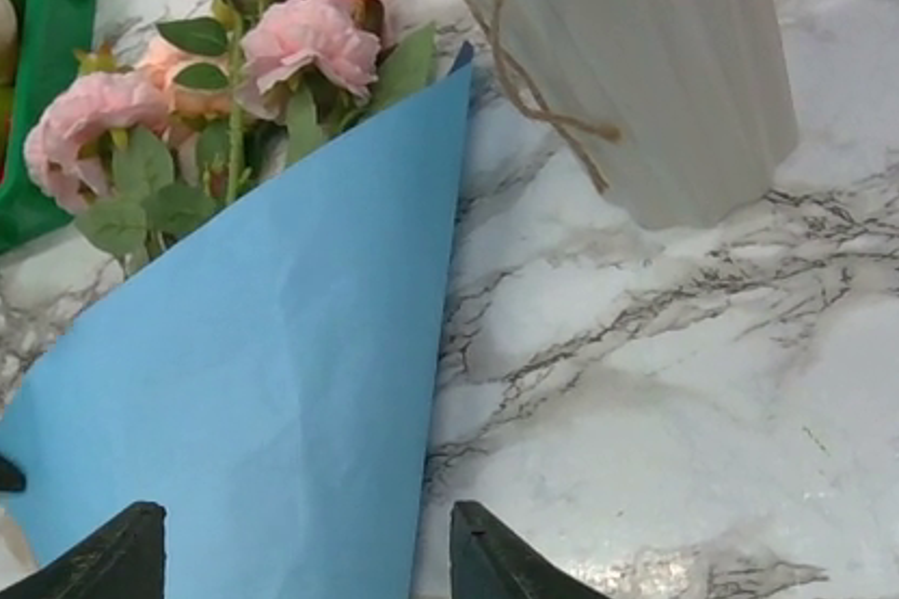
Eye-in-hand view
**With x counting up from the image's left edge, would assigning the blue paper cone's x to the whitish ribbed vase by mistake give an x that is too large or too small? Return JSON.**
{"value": "too small"}

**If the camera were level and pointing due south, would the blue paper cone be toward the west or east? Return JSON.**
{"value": "east"}

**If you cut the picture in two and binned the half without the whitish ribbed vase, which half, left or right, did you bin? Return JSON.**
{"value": "left"}

